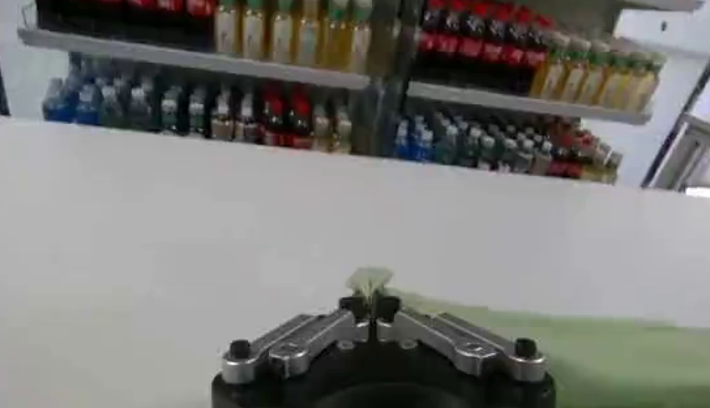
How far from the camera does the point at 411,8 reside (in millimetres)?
1057

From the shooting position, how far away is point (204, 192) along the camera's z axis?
420mm

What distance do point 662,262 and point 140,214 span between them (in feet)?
1.770

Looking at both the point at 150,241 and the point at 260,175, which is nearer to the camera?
the point at 150,241

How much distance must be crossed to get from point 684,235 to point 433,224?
350 mm

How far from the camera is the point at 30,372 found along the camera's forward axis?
0.762 ft

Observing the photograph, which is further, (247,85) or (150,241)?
(247,85)

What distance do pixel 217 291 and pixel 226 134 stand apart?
990 millimetres

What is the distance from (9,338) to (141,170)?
21.7cm

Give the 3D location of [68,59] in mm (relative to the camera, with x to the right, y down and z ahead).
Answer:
(-941, -475, 1368)

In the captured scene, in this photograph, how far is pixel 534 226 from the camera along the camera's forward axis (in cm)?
49.2

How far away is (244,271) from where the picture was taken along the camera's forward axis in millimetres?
336

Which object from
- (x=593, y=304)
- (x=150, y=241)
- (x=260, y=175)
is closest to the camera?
(x=150, y=241)

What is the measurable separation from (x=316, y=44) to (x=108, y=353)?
1.066 metres

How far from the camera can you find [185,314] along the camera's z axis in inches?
11.35

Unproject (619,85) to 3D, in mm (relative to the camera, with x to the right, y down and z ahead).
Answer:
(844, -380, 1386)

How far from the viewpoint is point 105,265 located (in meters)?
0.311

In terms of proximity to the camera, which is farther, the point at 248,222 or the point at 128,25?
the point at 128,25

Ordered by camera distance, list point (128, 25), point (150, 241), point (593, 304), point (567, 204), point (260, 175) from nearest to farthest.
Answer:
point (150, 241) < point (593, 304) < point (260, 175) < point (567, 204) < point (128, 25)

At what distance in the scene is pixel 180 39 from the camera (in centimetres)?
110.3

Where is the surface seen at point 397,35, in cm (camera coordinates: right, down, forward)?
(10.6, -42.7, 108.7)

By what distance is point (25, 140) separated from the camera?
43.3 cm

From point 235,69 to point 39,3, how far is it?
480 mm
